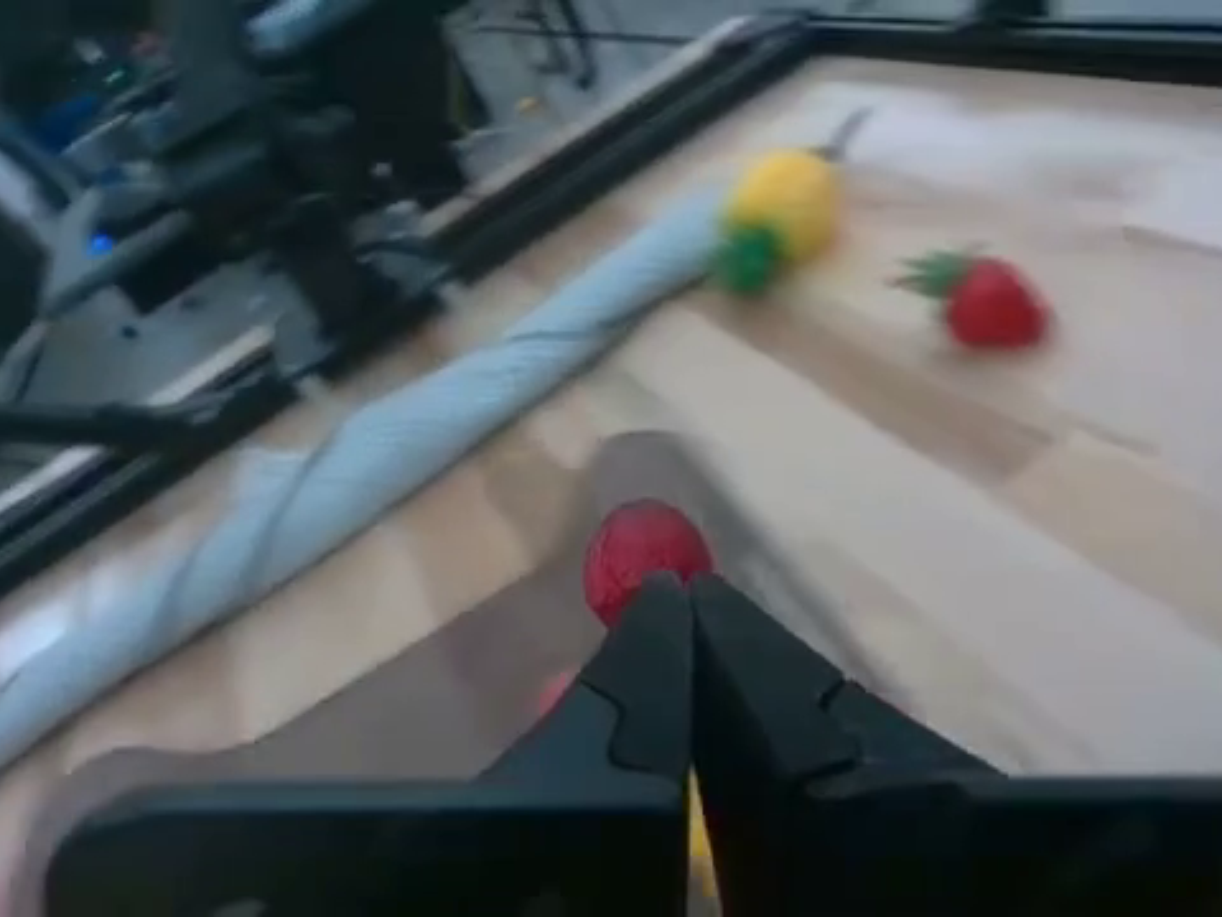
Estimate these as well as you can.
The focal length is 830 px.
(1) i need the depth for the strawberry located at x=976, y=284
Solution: Approximately 0.288 m
